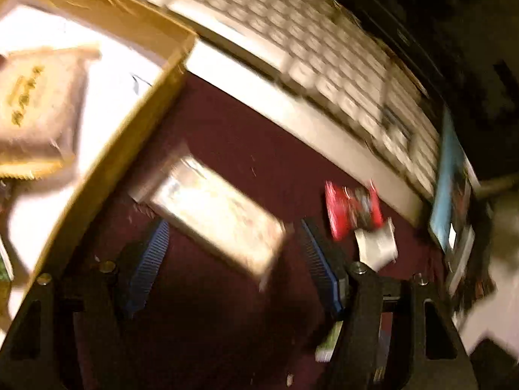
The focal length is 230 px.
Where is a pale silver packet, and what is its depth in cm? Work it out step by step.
Location: (216, 212)
Endpoints: (165, 177), (277, 255)
Span in the image = √((277 − 165)² + (255 − 177)²) = 136 px
Physical span ≈ 7.6 cm
Depth = focal length × physical span ÷ span in the image = 230 × 7.6 ÷ 136 = 12.9 cm
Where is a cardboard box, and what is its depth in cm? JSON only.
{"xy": [144, 125], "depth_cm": 11.1}
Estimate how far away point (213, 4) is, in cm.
15.1
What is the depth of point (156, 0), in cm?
13.9
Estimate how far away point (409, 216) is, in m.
0.190
